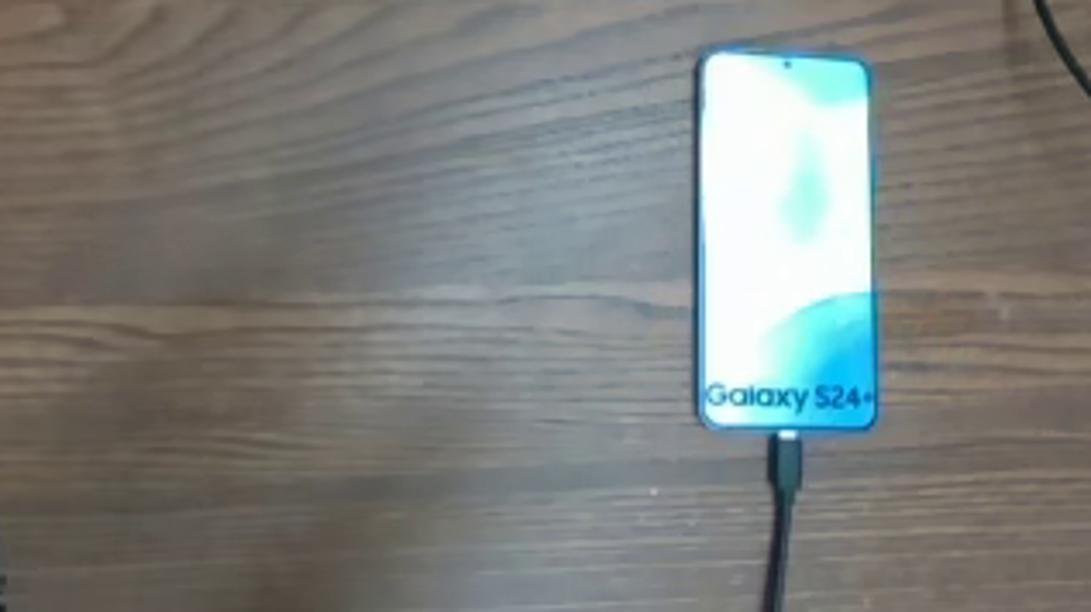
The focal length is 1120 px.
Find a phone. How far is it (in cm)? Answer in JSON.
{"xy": [782, 128], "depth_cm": 47.2}
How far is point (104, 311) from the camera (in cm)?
43.3
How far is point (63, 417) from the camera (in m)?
0.424
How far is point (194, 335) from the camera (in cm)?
43.6
